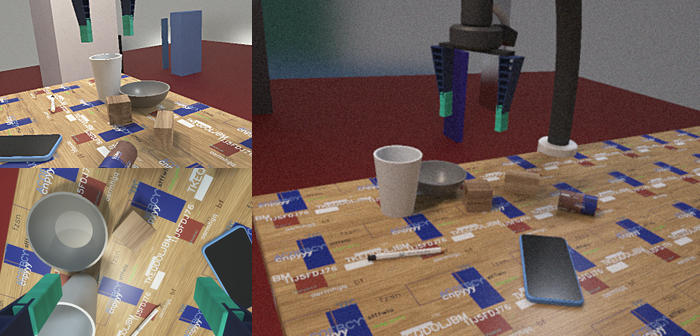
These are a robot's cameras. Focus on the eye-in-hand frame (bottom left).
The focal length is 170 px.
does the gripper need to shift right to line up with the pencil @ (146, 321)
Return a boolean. true
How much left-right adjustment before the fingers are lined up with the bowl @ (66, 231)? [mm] Best guess: 91 millimetres to the left.
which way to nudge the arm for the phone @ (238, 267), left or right Right.
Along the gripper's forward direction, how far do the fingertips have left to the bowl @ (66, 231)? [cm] Around 13.9 centimetres forward.
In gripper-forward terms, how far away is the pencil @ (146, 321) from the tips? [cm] About 13.6 centimetres.
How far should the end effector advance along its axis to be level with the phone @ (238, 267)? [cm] Approx. 14.1 centimetres.
